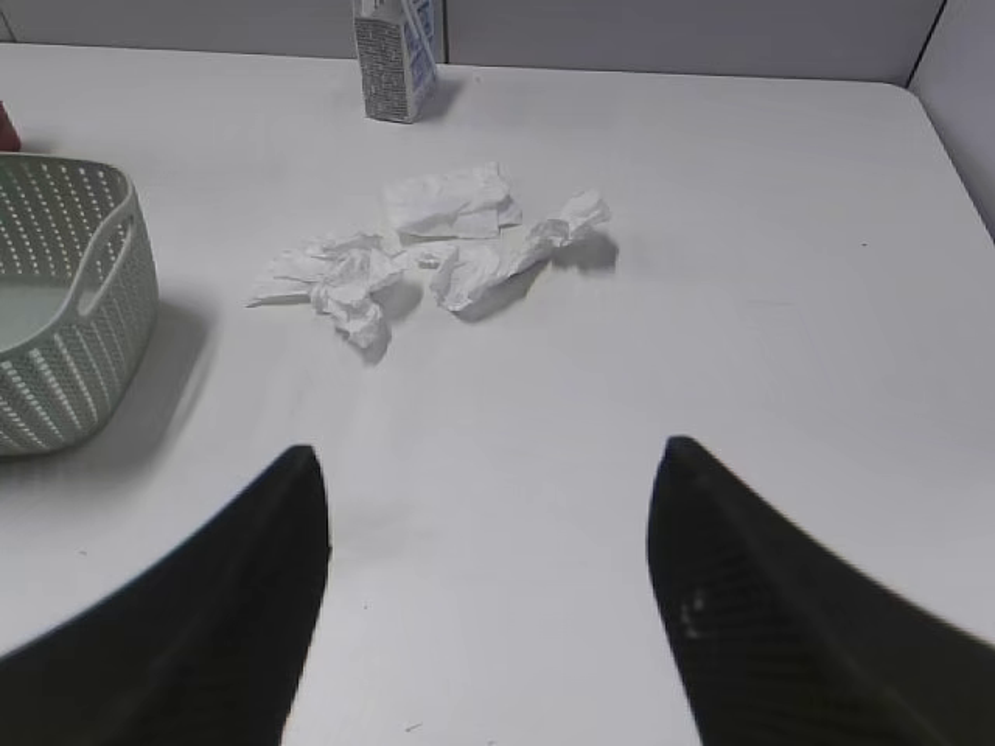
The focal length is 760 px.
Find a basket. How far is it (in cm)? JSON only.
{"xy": [84, 361], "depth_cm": 37.1}
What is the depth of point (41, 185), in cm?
44.4
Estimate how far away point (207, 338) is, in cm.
45.6
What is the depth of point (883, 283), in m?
0.465
